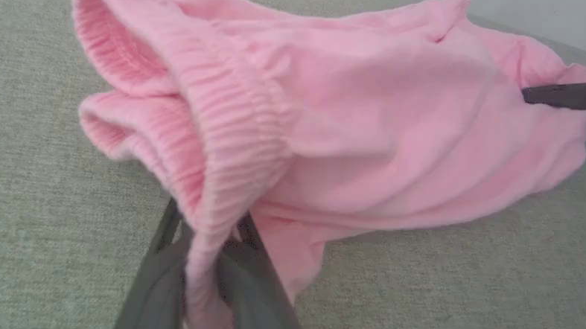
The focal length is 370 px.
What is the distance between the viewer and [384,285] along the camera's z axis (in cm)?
15.9

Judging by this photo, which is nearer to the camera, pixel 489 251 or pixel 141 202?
pixel 141 202

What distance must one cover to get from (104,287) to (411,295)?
0.12 metres

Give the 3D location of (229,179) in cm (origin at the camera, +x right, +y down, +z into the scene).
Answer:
(-1.3, 0.3, 7.5)

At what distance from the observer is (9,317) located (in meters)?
0.10

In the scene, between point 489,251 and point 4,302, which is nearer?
point 4,302

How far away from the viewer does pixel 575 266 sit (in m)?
0.22

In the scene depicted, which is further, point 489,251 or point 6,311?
point 489,251

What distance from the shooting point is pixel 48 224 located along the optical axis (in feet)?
0.37

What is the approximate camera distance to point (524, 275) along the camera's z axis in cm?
19.6

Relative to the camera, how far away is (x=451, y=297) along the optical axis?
0.558 ft

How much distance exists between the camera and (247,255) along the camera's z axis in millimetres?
78

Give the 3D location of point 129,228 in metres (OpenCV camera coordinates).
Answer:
(-0.059, 0.023, 0.124)

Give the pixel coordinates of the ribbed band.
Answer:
(227,129)

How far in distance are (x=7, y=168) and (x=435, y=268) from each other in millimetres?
183

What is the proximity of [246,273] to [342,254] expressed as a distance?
91mm

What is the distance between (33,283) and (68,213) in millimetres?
26

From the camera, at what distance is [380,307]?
15.3 cm
